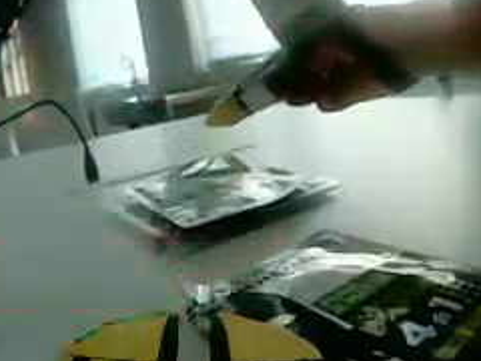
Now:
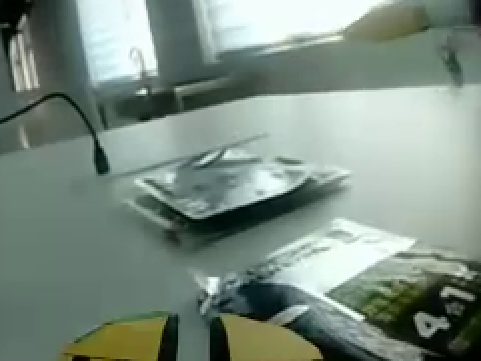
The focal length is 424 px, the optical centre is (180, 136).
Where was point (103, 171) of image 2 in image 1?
[92, 178]
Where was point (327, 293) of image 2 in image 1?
[315, 303]
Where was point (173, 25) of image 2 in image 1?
[164, 32]
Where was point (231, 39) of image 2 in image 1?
[221, 47]
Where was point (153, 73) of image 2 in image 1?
[143, 80]
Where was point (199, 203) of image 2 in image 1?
[188, 212]
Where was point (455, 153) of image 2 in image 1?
[444, 163]
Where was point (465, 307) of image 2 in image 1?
[453, 317]
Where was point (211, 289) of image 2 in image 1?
[200, 298]
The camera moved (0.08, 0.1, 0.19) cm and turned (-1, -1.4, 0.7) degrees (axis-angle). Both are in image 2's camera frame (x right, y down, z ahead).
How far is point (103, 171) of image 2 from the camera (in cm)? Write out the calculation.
Match in image 1: (92, 178)
Lens distortion: small
With the camera's turn undone = (92, 178) rotated by (1, 1.4, -0.7) degrees = (103, 171)
Disparity in x = 103 - 103 = 0 px, too small to triangulate
Estimated depth ≈ 57.0 cm
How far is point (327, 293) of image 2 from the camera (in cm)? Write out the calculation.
Match in image 1: (315, 303)
Lens distortion: too large to triangulate
Estimated depth ≈ 18.0 cm
